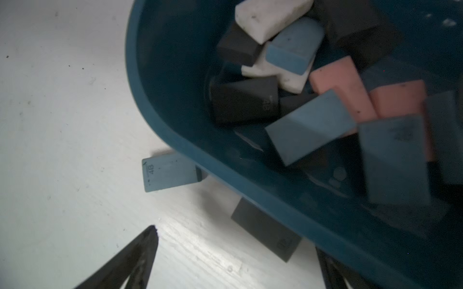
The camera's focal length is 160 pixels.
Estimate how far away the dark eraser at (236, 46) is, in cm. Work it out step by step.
Actual size ≈ 2.6 cm
Opposite edges: (223, 36), (255, 60)
Size in pixels = sqrt((255 - 223)^2 + (60 - 36)^2) = 40 px
Distance from the camera = focal length * actual size / size in pixels = 160 * 2.6 / 40 = 10.4 cm
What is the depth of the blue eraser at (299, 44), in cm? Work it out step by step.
Actual size ≈ 2.5 cm
Opposite edges: (278, 34), (315, 52)
Size in pixels = sqrt((315 - 278)^2 + (52 - 34)^2) = 41 px
Distance from the camera = focal length * actual size / size in pixels = 160 * 2.5 / 41 = 9.8 cm
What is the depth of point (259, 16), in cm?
9.5
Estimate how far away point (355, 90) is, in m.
0.10
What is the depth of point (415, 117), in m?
0.08
